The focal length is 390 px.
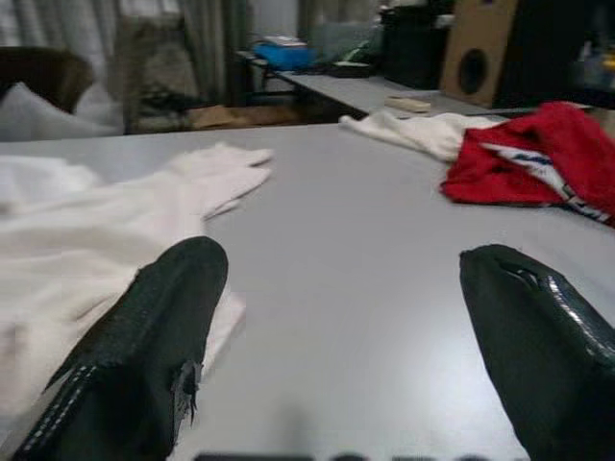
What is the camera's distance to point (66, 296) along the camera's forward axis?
0.290 metres

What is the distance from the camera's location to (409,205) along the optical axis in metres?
0.481

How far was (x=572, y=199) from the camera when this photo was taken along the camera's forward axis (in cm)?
47.5

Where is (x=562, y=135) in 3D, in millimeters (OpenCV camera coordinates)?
(326, -127, 503)

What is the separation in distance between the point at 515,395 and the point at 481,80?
108.6 centimetres

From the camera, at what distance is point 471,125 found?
722 millimetres

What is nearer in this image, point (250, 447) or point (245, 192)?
point (250, 447)

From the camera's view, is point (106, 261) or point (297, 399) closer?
point (297, 399)

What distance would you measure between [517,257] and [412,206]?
0.407 m

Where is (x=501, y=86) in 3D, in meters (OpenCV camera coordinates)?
(0.469, -0.362, 0.956)

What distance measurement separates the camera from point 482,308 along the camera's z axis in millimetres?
90

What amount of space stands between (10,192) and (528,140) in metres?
0.590

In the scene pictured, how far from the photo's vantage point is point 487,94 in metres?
0.981

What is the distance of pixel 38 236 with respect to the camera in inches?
12.18

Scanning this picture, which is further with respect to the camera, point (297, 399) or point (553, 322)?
point (297, 399)

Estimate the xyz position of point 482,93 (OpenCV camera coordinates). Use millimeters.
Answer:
(442, -360, 997)

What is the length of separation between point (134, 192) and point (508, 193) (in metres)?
0.443

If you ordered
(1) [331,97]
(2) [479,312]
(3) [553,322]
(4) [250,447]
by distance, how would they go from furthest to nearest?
(1) [331,97] > (4) [250,447] > (2) [479,312] > (3) [553,322]

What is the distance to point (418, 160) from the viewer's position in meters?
0.629

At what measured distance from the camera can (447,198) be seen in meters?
0.504

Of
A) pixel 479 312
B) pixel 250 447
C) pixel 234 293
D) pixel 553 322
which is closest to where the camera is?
pixel 553 322

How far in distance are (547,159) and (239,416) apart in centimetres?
48.6
